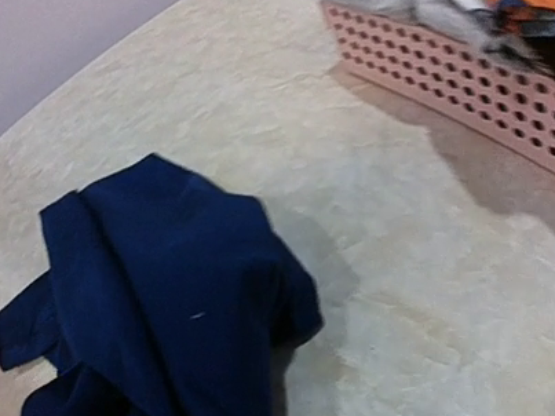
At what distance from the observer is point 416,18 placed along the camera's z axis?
0.973ft

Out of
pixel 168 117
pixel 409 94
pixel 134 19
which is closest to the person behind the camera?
pixel 409 94

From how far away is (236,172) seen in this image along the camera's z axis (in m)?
0.385

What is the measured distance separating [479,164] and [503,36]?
0.402 ft

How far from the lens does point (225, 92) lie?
18.63 inches

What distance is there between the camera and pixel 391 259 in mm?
290

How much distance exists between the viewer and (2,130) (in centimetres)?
62.5

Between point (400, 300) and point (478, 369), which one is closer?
point (478, 369)

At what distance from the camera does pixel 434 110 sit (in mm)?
370

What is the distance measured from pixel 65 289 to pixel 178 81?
12.88 inches

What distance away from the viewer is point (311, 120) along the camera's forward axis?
404 mm

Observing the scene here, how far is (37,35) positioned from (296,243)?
553 mm

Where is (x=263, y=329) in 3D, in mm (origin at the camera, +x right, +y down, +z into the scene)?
(-6, 56, 212)

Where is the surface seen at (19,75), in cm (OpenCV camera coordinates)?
(-38.3, -20.8, 61.7)

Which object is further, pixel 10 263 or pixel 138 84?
pixel 138 84

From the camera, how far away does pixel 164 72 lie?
549 millimetres

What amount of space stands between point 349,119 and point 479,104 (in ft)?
0.377

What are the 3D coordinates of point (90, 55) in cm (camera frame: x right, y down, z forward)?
(-29.7, -25.0, 69.1)

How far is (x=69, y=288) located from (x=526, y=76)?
306 mm

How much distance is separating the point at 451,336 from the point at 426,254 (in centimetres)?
5.9

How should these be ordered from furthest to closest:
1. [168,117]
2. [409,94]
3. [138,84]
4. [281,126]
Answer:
[138,84] → [168,117] → [281,126] → [409,94]

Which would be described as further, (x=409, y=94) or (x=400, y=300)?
(x=409, y=94)

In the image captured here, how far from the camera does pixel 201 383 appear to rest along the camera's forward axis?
0.601 feet
